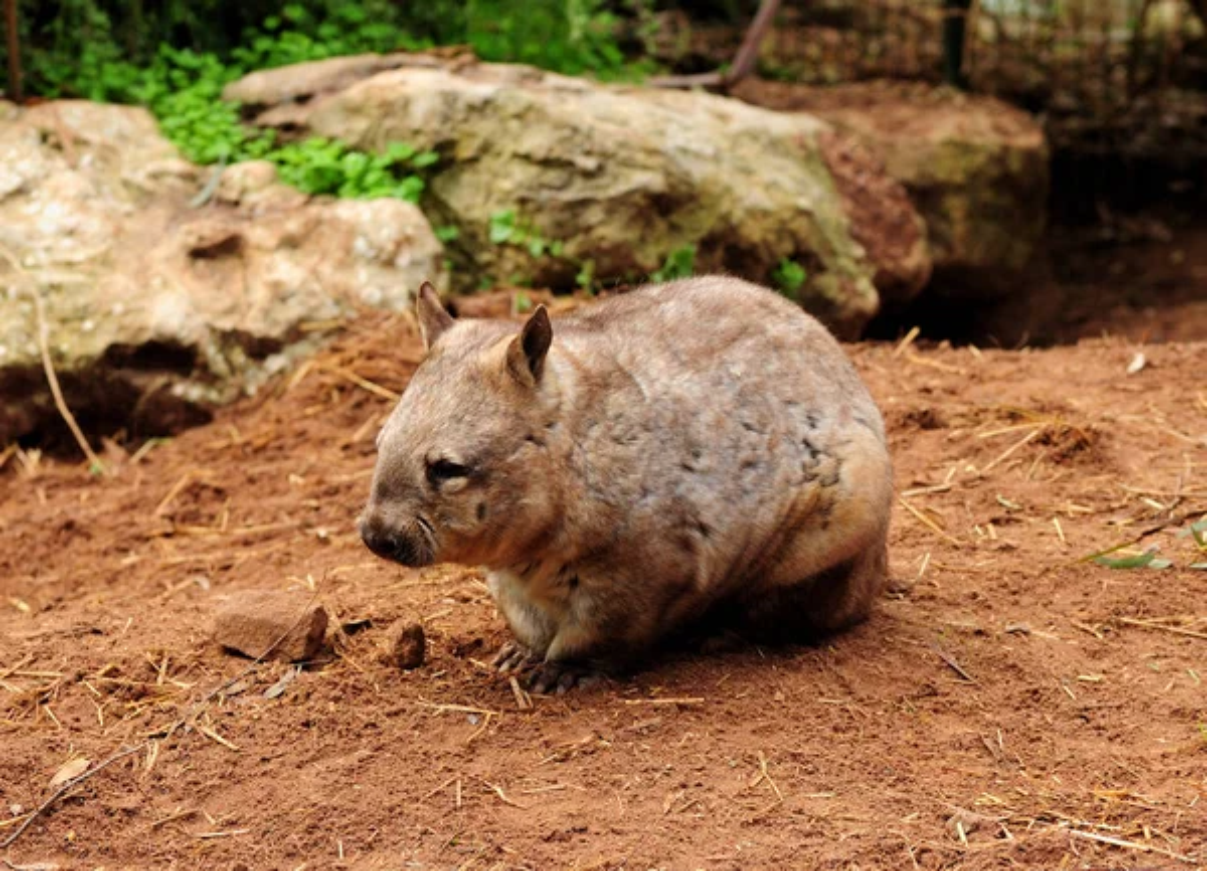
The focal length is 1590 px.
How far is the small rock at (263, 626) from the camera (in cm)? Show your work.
Edge pixels: (211, 626), (329, 626)
True size ≈ 33.3 cm
Size in the image = 329 - 211 = 118 px
Depth = focal length * true size / size in the image = 1590 * 33.3 / 118 = 448.7 cm
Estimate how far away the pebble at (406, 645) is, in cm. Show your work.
Edge pixels: (405, 621), (404, 670)
True size ≈ 13.5 cm
Size in the image = sqrt((405 - 404)^2 + (670 - 621)^2) = 49 px
Depth = focal length * true size / size in the image = 1590 * 13.5 / 49 = 438.1 cm
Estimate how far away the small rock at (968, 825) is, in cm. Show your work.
Edge pixels: (947, 811), (993, 826)
True size ≈ 10.8 cm
Size in the image = sqrt((993 - 947)^2 + (826 - 811)^2) = 48 px
Depth = focal length * true size / size in the image = 1590 * 10.8 / 48 = 357.8 cm
